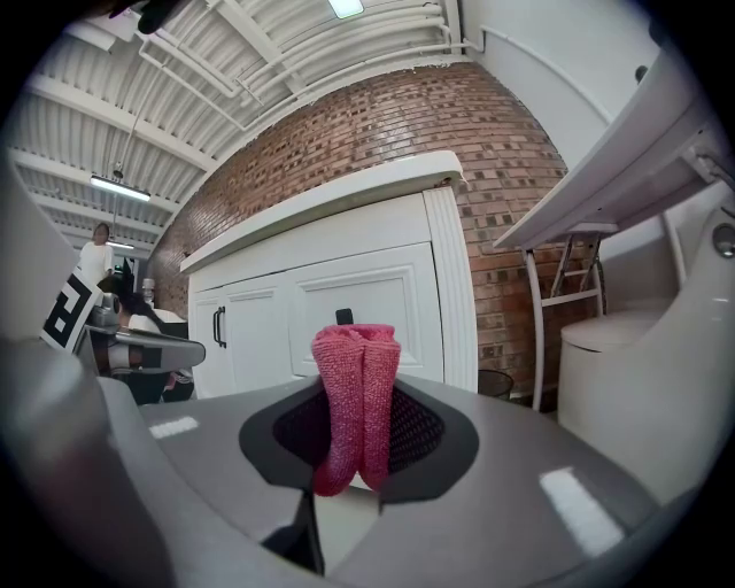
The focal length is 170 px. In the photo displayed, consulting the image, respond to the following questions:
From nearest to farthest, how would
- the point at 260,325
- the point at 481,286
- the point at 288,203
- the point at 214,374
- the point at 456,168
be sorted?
the point at 456,168 → the point at 288,203 → the point at 260,325 → the point at 214,374 → the point at 481,286

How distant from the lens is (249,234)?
361 mm

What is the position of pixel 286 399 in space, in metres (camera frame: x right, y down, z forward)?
(-0.036, 0.049, 0.067)

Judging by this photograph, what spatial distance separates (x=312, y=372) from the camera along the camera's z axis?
0.313 meters

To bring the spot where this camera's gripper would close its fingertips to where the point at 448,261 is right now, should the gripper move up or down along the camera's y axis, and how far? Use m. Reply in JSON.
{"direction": "up", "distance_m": 0.096}

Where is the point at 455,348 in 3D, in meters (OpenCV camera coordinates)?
(0.131, 0.087, 0.231)

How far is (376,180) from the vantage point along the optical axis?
25.6 centimetres

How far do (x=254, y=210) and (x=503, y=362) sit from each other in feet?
5.798

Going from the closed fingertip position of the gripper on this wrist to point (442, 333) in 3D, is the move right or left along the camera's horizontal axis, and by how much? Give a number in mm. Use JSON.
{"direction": "right", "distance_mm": 120}

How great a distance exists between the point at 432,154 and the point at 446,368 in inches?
13.26

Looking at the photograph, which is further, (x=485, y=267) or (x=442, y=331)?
(x=485, y=267)

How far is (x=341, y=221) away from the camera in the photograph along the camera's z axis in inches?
12.34

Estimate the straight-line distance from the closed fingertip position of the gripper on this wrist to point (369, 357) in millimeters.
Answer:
35

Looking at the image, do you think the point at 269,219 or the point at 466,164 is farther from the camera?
the point at 466,164

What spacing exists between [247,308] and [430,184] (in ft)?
1.599

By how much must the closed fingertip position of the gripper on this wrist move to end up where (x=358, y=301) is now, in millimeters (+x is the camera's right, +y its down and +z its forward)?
(-5, -33, 186)

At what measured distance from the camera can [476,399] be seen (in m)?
0.065

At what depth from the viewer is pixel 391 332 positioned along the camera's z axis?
3.52 inches

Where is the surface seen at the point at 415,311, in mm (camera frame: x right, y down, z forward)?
(75, 34, 256)

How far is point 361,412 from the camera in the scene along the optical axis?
0.252 feet

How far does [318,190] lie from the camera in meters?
0.294

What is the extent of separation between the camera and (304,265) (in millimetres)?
339

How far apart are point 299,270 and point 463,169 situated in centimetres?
86.9

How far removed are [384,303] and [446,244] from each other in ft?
0.444

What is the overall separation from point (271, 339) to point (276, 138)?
178.5 cm

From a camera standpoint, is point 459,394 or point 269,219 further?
point 269,219

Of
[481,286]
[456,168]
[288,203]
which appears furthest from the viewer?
[481,286]
